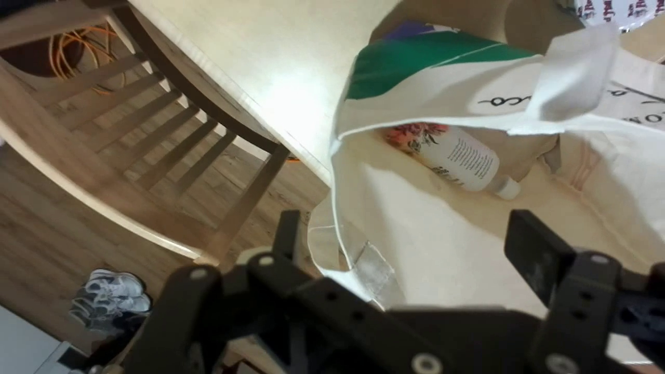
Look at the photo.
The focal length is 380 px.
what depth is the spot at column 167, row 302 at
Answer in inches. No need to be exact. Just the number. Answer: 4
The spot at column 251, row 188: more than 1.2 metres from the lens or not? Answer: no
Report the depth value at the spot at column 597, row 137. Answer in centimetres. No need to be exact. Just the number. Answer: 43
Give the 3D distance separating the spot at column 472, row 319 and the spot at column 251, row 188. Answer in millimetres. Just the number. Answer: 649
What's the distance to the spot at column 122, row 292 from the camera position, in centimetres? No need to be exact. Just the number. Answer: 165
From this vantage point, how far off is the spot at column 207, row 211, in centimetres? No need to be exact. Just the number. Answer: 151
